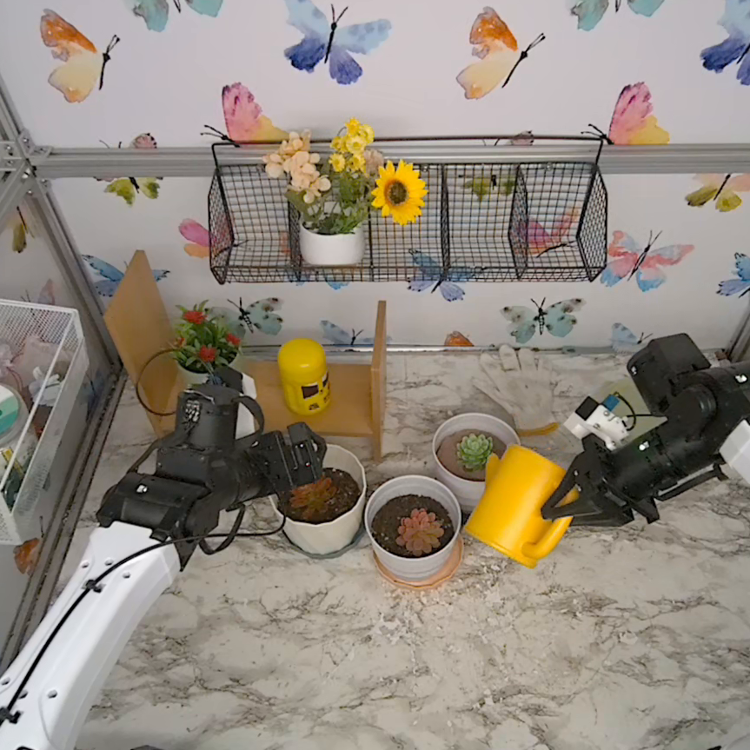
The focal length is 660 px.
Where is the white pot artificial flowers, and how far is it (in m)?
(335, 190), 0.877 m
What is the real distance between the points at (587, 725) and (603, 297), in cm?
70.9
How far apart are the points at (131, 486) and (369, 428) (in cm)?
50.7
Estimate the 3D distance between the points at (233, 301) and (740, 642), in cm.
96.7
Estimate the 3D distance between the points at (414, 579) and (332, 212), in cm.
54.2
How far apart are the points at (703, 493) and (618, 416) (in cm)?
42.9
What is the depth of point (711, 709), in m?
0.84
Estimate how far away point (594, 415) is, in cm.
72.6
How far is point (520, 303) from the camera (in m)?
1.21
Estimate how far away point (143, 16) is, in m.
0.83
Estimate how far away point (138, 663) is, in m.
0.87
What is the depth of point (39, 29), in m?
0.84
